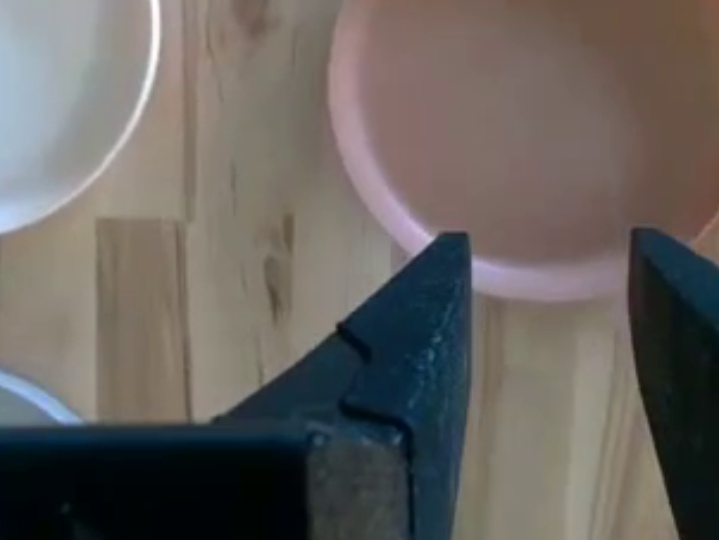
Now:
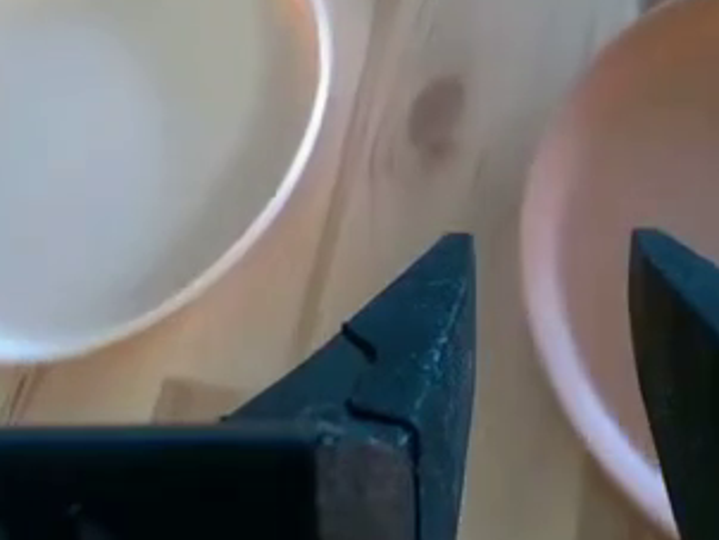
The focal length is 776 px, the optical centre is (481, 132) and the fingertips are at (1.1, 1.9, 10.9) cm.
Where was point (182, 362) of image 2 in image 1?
[105, 206]
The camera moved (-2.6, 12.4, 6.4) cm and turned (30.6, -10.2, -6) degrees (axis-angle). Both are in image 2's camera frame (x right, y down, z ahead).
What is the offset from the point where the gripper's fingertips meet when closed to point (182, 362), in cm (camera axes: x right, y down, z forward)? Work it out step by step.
In image 1: (105, 206)
Lens distortion: small
With the camera's turn undone = (105, 206) rotated by (-30.6, 10.2, 6) degrees = (179, 628)
Shift in y = 628 - 362 = 266 px
Pixels from centre = 628 - 132 = 496 px
Depth = (focal length · move down - pixels from centre · move ahead) / shift = (776 · 12.4 - 496 · 6.4) / 266 = (9622.4 - 3174.4) / 266 = 6448 / 266 = 24.2 cm
Right of the camera = (x - centre x) · depth / focal length = (182 - 481) · 24.2 / 776 = -9.3 cm
Down from the camera = (y - centre y) · depth / focal length = (362 - 132) · 24.2 / 776 = 7.2 cm
Offset = (right, down, depth) - fingertips = (-9.3, 7.2, 24.2) - (1.1, 1.9, 10.9) = (-10.4, 5.3, 13.3) cm
Is that point where the fingertips would close? no
